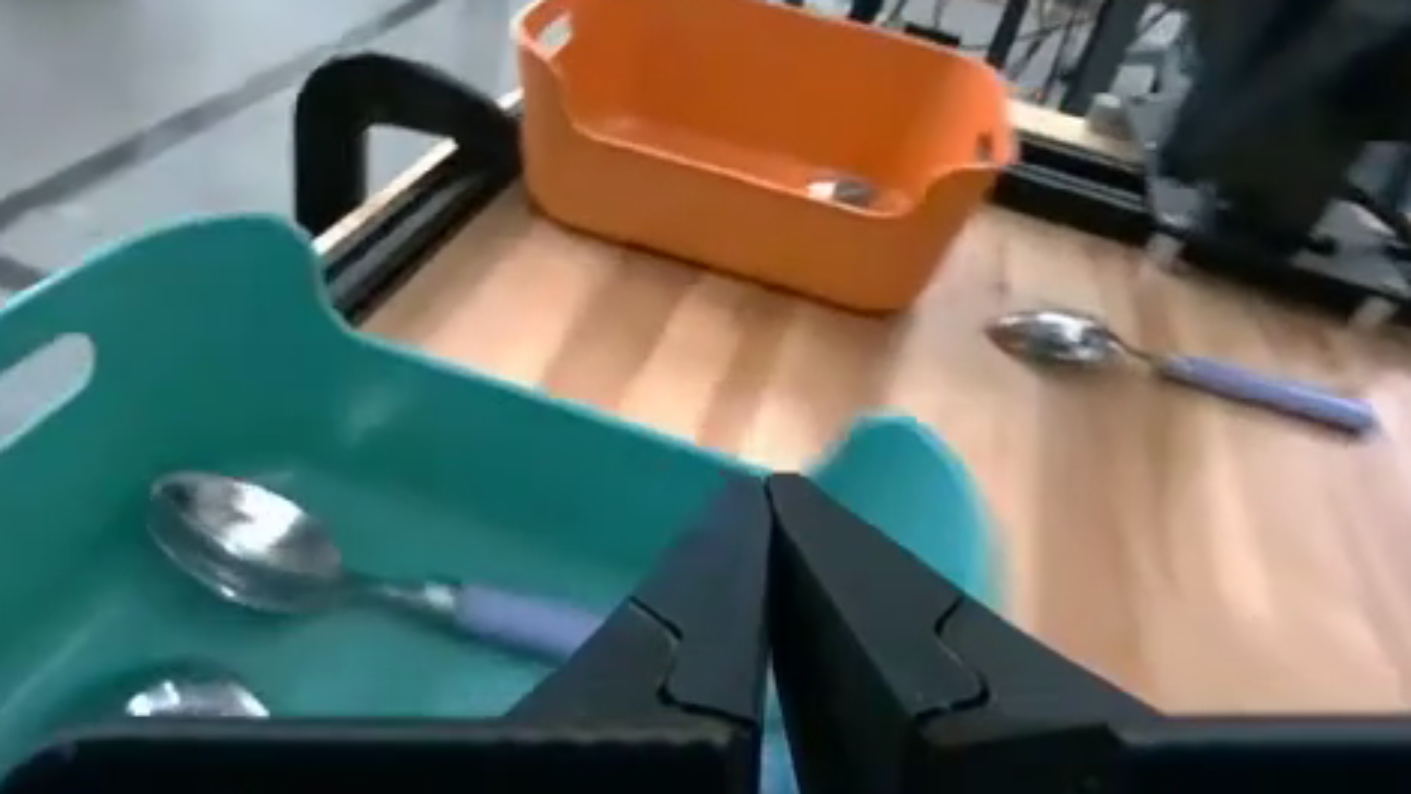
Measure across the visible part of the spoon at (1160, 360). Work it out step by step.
True size ~ 16.2 cm
Endpoints: (997, 323), (1371, 409)
Apparent size = sqrt((1371 - 997)**2 + (409 - 323)**2) = 384 px
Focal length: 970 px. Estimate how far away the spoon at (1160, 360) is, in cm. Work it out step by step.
Distance = focal length * true size / apparent size = 970 * 16.2 / 384 = 40.9 cm
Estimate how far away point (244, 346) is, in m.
0.255
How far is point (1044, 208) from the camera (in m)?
0.519
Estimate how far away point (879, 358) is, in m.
0.387
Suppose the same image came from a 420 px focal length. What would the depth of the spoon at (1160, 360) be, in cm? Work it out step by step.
Distance = focal length * true size / apparent size = 420 * 16.2 / 384 = 17.7 cm
